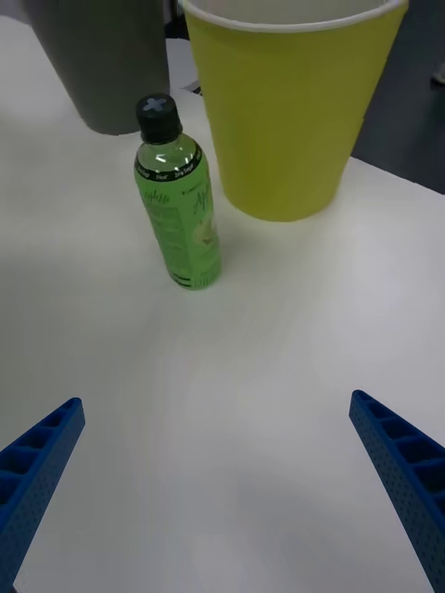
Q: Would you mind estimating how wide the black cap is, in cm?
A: 3
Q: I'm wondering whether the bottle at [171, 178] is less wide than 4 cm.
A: No.
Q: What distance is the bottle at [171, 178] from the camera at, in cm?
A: 28
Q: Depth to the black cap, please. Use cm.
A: 25
